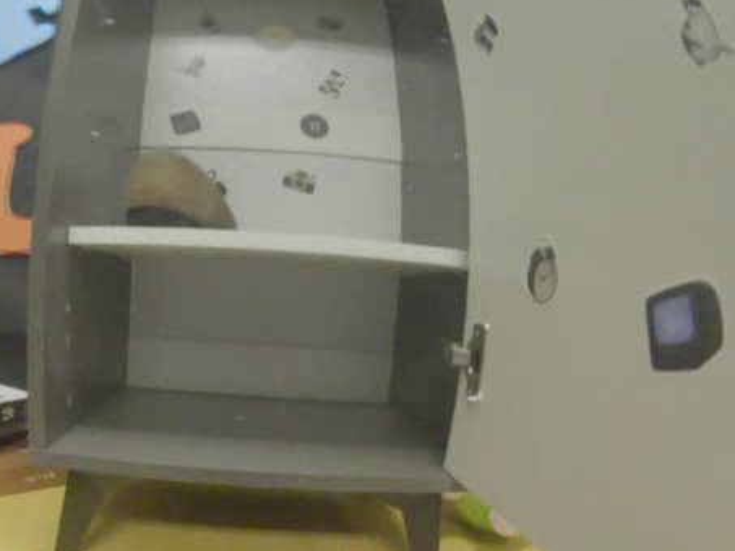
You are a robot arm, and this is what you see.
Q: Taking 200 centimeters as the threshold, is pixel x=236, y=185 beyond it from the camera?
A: no
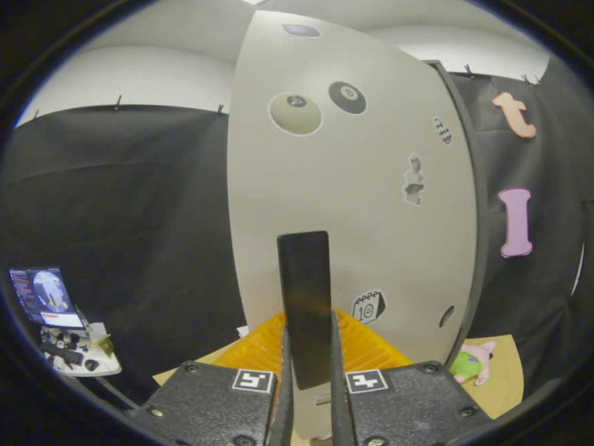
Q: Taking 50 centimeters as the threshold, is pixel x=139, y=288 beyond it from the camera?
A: yes
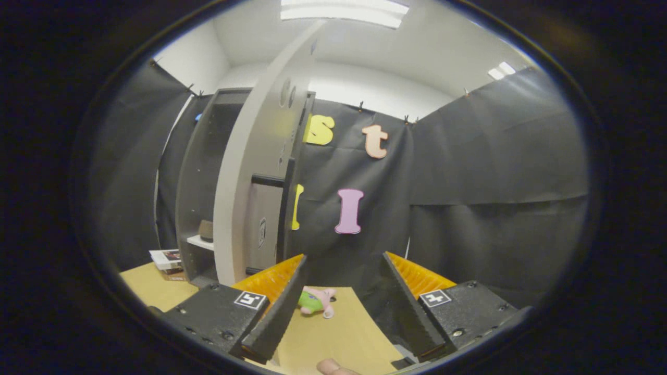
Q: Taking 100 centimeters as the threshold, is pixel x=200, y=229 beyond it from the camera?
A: no
